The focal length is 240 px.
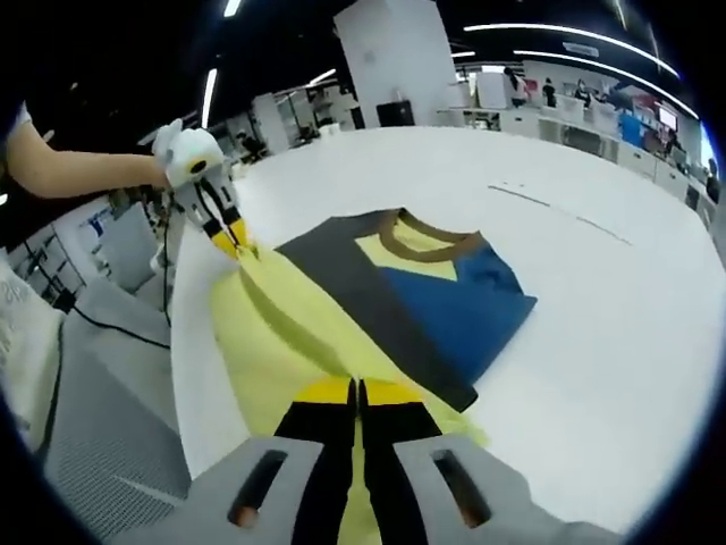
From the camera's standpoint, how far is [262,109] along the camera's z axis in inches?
182.60

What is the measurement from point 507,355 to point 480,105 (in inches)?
98.49

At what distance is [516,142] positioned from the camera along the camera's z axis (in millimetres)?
582

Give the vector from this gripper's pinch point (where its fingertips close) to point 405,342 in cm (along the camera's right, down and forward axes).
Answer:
(2.5, -0.1, 5.1)

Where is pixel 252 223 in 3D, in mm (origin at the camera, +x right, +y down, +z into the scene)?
(-241, -112, 500)

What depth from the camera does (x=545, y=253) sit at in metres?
0.218

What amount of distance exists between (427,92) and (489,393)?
2971 mm

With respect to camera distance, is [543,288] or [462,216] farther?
[462,216]

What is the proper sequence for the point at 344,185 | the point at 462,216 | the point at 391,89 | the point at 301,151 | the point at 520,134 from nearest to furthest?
1. the point at 462,216
2. the point at 344,185
3. the point at 301,151
4. the point at 520,134
5. the point at 391,89

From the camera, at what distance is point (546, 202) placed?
293 millimetres

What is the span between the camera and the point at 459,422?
11.5 cm

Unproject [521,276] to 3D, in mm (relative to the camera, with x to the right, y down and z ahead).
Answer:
(167, 4, 207)

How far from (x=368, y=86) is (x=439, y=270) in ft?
10.822

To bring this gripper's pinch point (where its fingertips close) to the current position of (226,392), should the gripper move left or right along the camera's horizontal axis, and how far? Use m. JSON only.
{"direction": "left", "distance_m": 0.139}

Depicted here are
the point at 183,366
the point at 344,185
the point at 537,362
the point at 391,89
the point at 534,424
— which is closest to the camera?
the point at 534,424

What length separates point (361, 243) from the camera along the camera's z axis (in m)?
0.313

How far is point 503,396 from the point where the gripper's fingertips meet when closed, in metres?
0.096

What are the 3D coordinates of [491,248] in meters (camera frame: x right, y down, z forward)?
(0.143, -0.026, 0.229)

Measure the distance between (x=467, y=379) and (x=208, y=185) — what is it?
1.167 ft

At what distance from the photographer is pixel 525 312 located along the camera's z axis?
161 mm

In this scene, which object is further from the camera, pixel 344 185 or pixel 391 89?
pixel 391 89

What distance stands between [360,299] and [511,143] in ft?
2.439

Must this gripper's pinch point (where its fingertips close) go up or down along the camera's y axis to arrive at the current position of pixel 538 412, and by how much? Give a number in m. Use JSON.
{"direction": "down", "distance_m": 0.042}

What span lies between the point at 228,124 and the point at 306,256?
6.352 meters

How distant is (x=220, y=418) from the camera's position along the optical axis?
0.163 metres

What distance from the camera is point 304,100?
468.9cm

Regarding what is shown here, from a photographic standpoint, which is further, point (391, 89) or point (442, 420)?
point (391, 89)
